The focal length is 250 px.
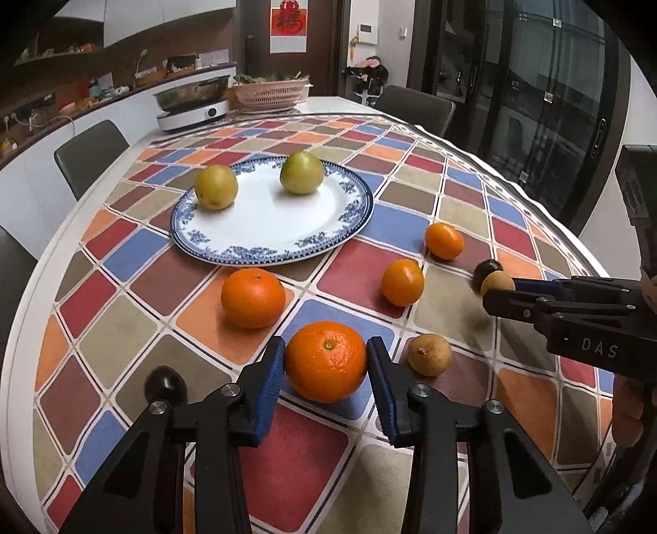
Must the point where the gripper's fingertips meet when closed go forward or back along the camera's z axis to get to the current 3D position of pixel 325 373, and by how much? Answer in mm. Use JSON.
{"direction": "back", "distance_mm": 30}

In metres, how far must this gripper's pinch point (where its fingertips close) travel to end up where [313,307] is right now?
0.05

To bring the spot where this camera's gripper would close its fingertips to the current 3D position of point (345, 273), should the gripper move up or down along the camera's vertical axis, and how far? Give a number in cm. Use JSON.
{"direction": "up", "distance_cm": 3.9}

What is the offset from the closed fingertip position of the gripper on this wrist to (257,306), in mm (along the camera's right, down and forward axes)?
(-39, -19, 12)

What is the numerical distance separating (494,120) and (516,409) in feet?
5.11

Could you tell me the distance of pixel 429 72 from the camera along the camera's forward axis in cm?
131.9

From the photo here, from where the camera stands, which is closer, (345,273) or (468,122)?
(345,273)

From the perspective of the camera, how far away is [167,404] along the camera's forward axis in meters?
0.06

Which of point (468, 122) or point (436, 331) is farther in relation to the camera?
point (468, 122)

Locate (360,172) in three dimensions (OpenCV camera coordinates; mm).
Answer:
(48, -150, 330)

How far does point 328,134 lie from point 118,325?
19.48 inches

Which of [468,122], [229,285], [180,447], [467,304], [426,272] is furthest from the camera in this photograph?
[468,122]

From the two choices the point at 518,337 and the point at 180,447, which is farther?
the point at 518,337

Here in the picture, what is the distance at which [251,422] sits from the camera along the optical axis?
65 mm

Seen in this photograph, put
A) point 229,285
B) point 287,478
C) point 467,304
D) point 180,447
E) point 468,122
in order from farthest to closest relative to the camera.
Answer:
point 468,122 > point 467,304 > point 229,285 > point 287,478 > point 180,447

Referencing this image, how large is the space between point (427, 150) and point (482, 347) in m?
0.44

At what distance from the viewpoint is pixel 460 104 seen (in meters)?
1.60

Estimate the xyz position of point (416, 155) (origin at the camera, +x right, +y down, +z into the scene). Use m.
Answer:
(0.169, -0.229, 0.408)

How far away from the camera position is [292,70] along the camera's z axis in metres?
1.70

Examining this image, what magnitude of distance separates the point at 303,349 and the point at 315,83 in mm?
2570

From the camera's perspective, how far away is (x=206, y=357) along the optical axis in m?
0.14

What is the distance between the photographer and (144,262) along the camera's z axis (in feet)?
0.65

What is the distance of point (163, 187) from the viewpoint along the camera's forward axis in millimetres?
306

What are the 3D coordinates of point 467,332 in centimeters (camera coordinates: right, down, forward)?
(10.4, 3.9, 16.3)

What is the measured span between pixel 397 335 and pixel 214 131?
2.092 ft

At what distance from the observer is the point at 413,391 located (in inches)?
2.95

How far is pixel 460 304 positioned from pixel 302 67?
2.50m
